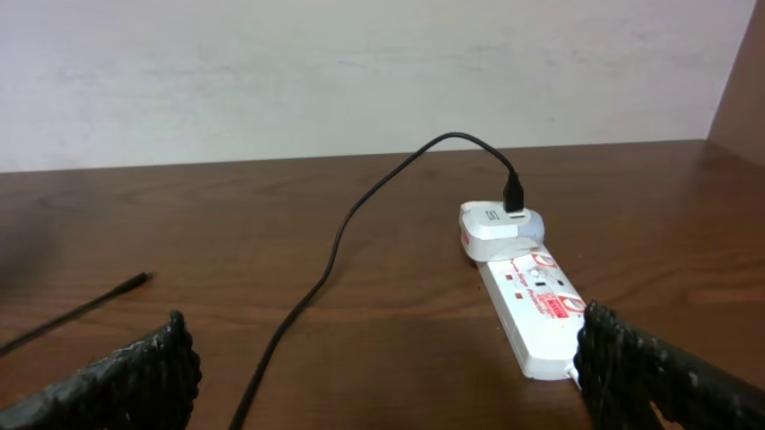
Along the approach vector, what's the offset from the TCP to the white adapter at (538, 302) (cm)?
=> 17.0 cm
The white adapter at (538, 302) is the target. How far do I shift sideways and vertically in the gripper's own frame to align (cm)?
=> right: 12.1 cm and down: 11.4 cm
